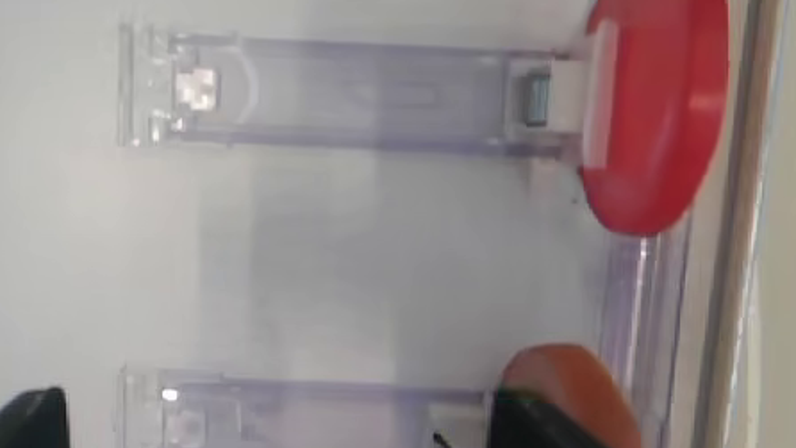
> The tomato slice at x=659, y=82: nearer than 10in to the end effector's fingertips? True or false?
true
